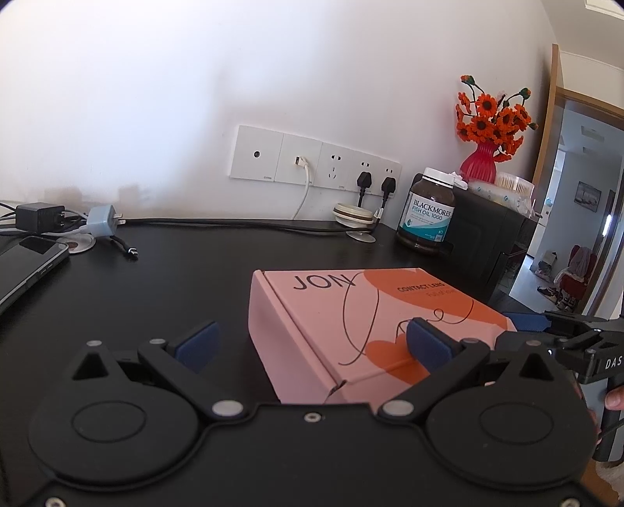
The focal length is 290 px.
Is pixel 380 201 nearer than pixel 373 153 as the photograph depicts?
No

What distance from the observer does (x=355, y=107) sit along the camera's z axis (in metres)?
0.54

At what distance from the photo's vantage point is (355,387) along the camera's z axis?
0.376ft

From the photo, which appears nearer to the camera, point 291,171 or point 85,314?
point 85,314

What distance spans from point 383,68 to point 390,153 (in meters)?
0.21

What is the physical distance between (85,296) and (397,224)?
2.303ft

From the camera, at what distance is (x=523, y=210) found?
0.47 meters

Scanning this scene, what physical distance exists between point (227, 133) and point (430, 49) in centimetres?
57.7

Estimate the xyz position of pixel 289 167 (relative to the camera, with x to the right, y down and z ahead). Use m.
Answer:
(-0.041, -0.162, 0.516)

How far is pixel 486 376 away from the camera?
75 mm

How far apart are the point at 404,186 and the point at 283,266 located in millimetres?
487

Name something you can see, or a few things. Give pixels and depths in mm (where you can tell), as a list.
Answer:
- phone [27,269]
- brown fish oil bottle [427,213]: 528 mm
- black cabinet [488,242]: 532 mm
- black desk [156,293]: 242 mm

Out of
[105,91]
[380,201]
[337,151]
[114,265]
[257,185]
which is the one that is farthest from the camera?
[380,201]

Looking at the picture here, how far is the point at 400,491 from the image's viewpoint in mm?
36

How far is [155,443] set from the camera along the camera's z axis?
4.4 centimetres

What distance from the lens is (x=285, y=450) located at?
0.05 metres

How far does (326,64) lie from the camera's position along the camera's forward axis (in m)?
0.47

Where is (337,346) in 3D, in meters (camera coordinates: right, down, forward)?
(0.012, 0.046, 0.141)
